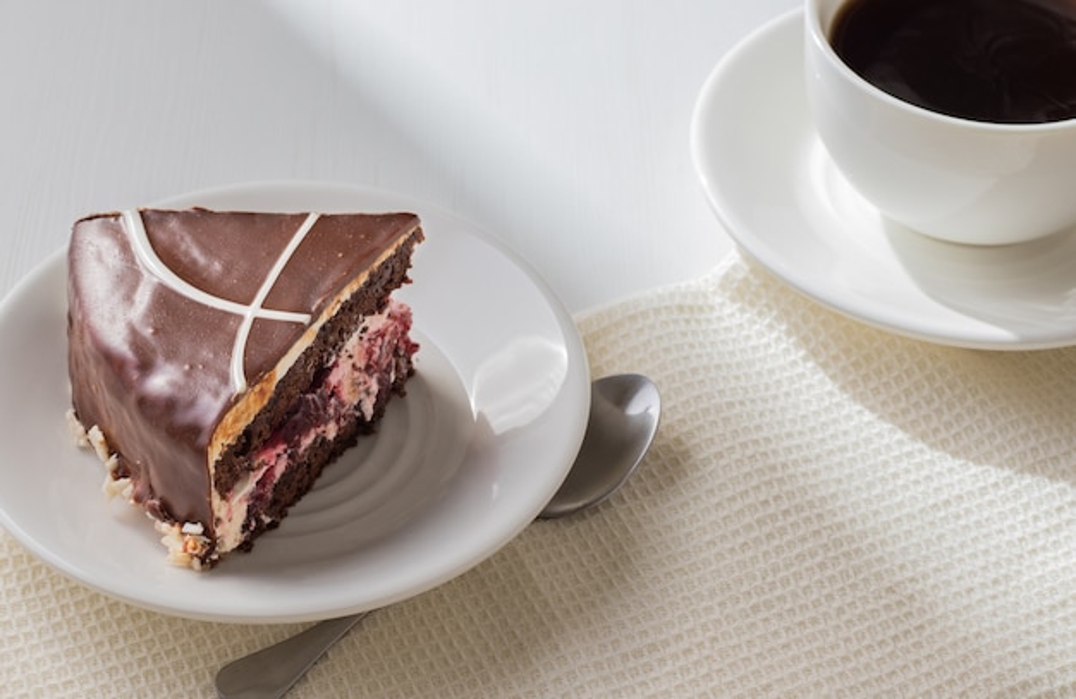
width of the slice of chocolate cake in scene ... 8.7 cm
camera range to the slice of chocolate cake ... 52.5 cm
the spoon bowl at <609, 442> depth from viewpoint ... 56.2 cm
